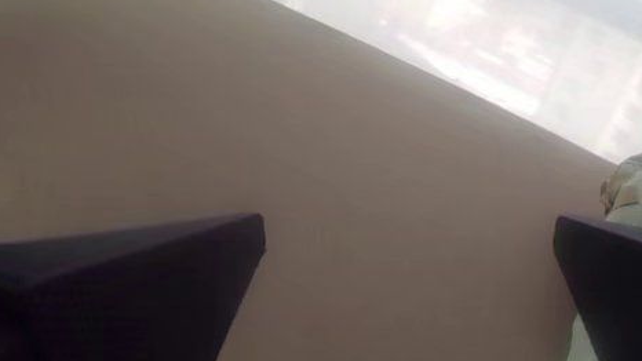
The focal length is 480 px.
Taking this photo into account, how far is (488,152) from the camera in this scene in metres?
0.43

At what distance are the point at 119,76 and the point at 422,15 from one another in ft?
1.85

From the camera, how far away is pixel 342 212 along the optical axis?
1.021ft

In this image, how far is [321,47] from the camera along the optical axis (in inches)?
21.60

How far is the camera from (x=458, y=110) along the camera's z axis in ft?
1.61

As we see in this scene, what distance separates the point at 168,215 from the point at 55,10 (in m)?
0.35

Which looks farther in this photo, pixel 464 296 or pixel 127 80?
pixel 127 80

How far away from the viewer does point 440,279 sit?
10.89 inches

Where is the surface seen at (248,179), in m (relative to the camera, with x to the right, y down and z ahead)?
(-0.049, 0.000, 0.316)

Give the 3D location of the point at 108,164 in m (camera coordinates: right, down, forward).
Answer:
(-0.140, -0.006, 0.289)

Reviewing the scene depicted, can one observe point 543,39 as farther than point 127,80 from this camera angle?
Yes

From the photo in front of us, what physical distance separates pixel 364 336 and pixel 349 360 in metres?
0.02

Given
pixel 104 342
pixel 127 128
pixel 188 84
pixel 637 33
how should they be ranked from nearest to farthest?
pixel 104 342
pixel 127 128
pixel 188 84
pixel 637 33

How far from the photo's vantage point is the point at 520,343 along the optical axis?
24.1 centimetres

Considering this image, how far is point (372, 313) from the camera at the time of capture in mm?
245

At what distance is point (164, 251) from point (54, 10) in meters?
0.51

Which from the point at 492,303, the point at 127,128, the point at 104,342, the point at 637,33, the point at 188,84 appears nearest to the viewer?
the point at 104,342

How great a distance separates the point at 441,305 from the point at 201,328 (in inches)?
7.87

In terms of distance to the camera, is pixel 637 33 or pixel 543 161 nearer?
pixel 543 161

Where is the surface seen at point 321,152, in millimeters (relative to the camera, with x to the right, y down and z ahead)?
(0, -22, 365)

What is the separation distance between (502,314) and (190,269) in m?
0.23

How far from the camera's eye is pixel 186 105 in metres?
0.37

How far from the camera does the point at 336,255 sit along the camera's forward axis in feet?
0.91
